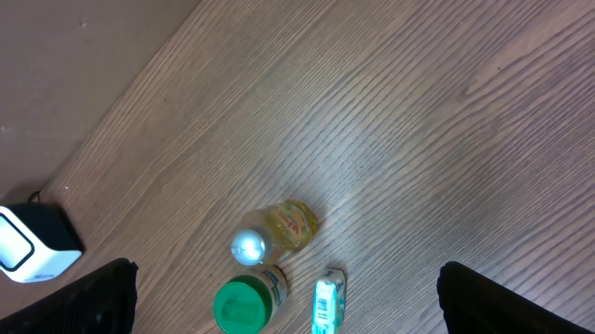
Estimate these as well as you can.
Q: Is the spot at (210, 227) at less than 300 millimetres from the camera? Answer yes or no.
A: no
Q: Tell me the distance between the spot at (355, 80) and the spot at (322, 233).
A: 207 millimetres
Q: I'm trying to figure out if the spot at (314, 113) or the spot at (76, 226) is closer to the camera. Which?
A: the spot at (314, 113)
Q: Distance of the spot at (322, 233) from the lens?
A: 402 millimetres
